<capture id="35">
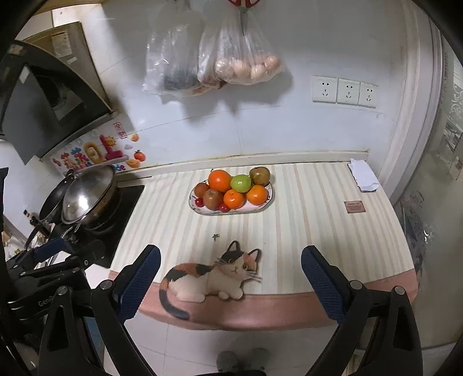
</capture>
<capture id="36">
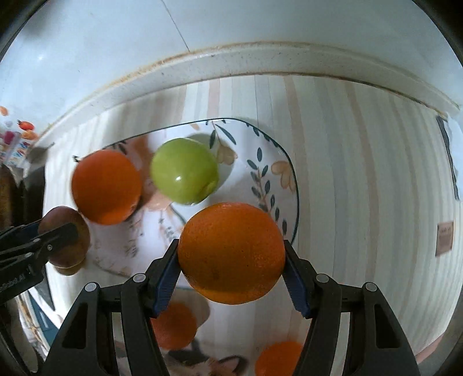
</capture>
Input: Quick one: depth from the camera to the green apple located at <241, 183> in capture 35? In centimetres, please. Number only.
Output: 50.6
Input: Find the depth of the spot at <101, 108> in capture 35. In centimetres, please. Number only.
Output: 43.0
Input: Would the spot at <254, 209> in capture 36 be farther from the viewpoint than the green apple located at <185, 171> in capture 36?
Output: No.
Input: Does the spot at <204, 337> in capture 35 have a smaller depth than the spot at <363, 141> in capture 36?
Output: No.
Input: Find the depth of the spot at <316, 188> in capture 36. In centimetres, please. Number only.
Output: 15.9
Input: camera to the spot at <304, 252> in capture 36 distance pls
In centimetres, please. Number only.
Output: 15.4
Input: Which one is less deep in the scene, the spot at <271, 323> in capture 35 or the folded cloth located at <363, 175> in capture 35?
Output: spot at <271, 323> in capture 35
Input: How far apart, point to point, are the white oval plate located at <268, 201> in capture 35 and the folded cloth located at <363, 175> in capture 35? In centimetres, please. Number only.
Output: 38.7
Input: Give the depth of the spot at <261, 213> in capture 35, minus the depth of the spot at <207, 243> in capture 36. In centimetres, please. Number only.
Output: 44.2
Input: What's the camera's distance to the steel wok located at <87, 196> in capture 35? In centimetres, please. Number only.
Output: 50.1
